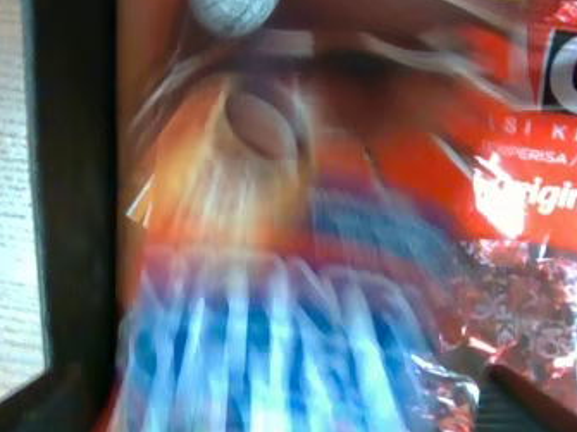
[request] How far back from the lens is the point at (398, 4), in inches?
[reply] 5.1 in
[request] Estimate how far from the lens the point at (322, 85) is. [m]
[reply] 0.135 m
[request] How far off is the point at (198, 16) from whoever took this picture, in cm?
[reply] 13.4 cm
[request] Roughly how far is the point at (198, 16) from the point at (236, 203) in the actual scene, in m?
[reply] 0.047 m
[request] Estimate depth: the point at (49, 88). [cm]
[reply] 11.4 cm
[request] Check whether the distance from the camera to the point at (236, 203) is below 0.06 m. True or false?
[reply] false
